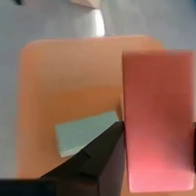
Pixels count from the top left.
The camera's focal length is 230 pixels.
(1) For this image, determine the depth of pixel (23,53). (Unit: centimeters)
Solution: 20.0 cm
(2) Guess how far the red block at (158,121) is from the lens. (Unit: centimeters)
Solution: 9.2 cm
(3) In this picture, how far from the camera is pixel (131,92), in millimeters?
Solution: 92 mm
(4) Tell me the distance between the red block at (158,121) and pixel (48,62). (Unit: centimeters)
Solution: 15.6 cm
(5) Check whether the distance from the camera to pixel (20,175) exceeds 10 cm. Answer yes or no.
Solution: yes
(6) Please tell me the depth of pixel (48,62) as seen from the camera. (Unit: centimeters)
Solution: 22.4 cm
